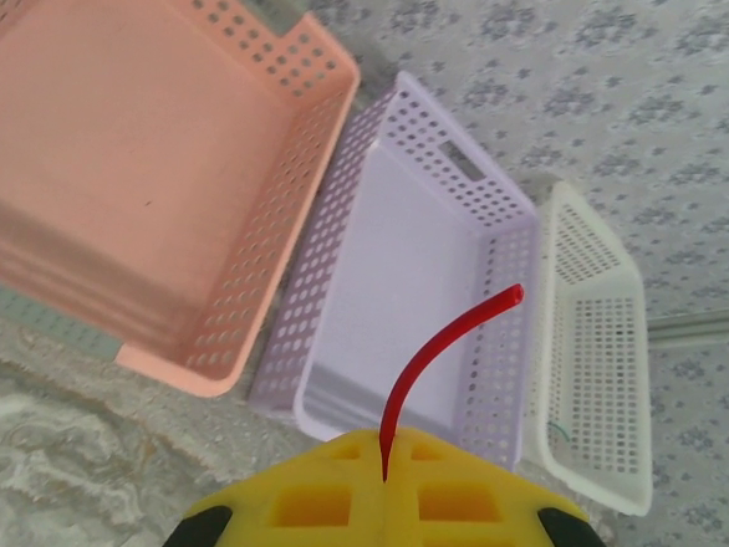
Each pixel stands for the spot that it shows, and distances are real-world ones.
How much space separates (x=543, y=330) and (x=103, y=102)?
0.430 metres

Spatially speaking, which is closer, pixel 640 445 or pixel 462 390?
pixel 462 390

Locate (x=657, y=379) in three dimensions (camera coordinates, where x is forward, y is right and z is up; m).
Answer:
(0.844, 0.519, -0.188)

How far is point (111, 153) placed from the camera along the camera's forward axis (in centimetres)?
33.8

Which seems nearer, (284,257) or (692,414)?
(284,257)

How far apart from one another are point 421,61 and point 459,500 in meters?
0.504

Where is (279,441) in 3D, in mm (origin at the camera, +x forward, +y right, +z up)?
(381, -66, -131)

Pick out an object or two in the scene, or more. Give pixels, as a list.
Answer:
- red cable (447,343)

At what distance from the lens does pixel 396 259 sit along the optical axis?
0.512m

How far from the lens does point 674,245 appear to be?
2.203 ft

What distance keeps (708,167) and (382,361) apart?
0.431 meters

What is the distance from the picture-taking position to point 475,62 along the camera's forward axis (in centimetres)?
49.1

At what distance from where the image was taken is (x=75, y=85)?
33.1 cm

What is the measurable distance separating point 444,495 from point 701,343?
94.2 centimetres

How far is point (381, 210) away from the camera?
51.2 centimetres

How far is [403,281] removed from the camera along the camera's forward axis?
0.513 meters

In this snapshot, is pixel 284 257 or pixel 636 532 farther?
pixel 636 532

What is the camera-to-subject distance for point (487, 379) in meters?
0.512
